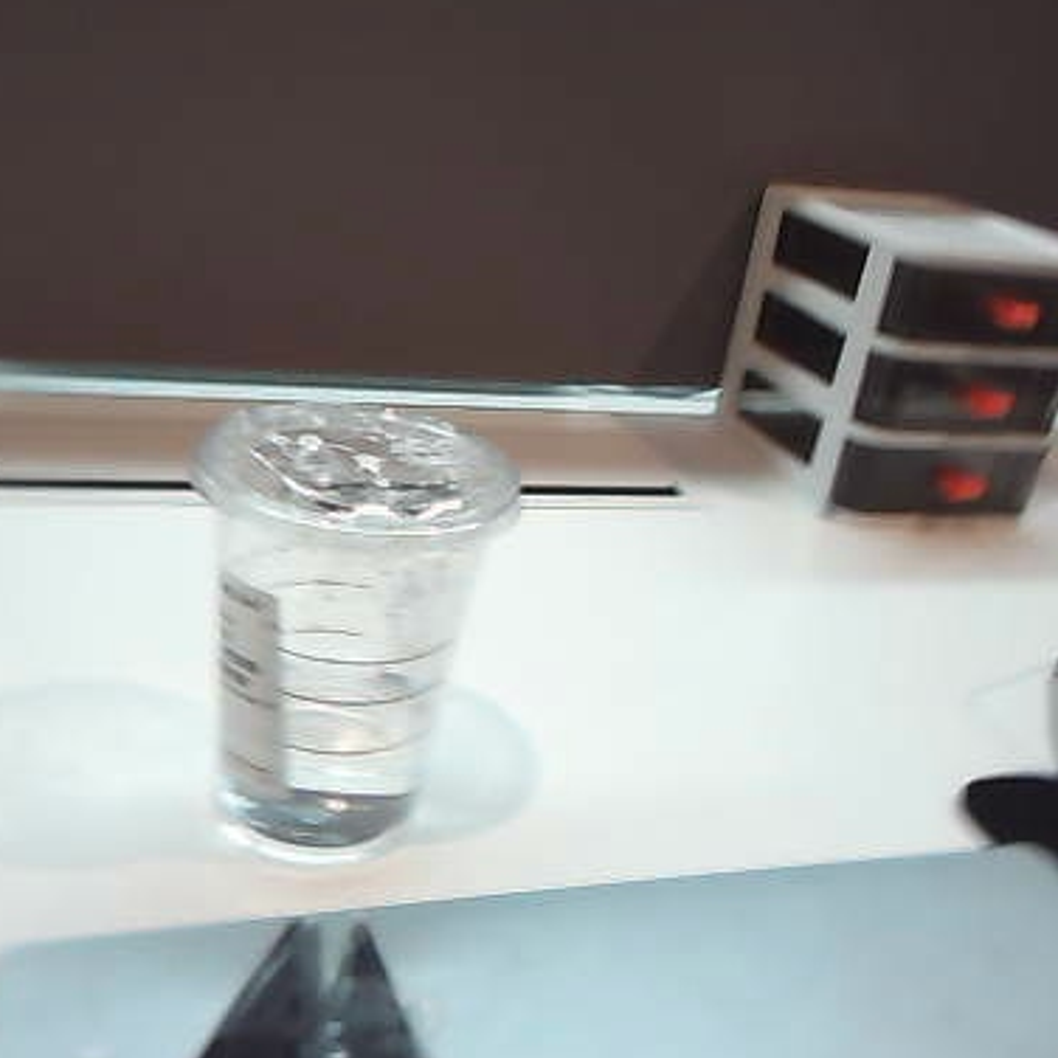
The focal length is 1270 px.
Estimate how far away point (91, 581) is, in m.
0.532
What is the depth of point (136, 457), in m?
0.661
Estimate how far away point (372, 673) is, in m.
0.362
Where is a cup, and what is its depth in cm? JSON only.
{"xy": [358, 513], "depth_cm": 34.2}
